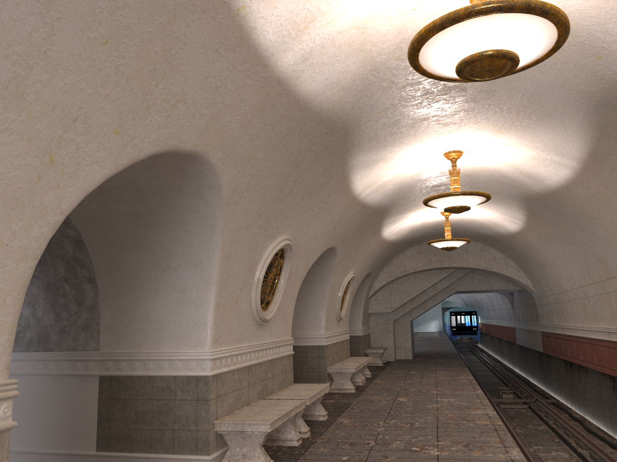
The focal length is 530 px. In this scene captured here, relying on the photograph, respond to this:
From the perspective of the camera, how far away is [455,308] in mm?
39479

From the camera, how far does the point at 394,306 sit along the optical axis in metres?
18.4

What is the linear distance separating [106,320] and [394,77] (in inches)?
158

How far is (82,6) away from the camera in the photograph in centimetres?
262

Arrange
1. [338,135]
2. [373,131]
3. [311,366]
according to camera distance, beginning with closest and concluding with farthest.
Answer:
[338,135] → [373,131] → [311,366]

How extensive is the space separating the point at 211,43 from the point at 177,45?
29 cm

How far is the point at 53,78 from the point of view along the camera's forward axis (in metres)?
2.72

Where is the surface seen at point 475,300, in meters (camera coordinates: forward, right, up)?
(38.84, 12.11, -5.06)

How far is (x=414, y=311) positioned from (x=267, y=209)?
1462 centimetres

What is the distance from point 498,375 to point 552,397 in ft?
22.4

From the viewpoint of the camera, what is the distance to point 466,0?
4.28 meters

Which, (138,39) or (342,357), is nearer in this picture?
(138,39)

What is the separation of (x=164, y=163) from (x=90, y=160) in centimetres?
131

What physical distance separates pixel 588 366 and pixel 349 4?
11063 mm

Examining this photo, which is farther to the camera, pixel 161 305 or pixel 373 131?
pixel 373 131

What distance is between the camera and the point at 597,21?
4.35 m

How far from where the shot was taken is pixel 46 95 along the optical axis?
8.97ft

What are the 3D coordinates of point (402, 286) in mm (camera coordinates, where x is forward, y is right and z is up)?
(18404, 3227, -1899)

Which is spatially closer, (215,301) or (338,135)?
(215,301)

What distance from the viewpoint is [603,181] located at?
7.33 meters

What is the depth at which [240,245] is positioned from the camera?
5.91 m

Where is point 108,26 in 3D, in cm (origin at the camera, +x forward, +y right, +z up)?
(282, -105, 108)

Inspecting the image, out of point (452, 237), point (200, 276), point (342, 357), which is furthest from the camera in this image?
point (452, 237)
